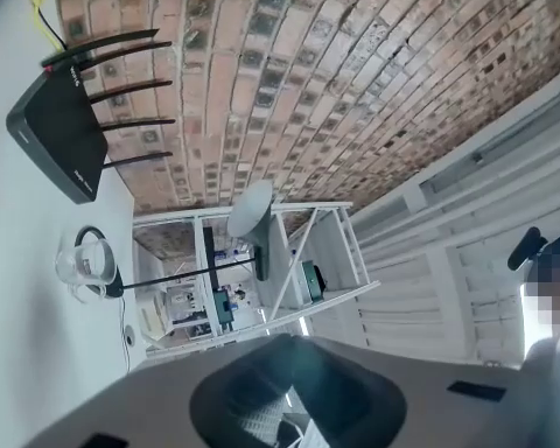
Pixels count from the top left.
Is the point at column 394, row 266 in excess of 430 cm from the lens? No
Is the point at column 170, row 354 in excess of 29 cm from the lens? Yes
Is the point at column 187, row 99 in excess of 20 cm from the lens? Yes
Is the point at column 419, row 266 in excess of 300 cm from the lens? No
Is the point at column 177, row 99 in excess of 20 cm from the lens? Yes
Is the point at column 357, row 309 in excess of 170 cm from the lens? Yes
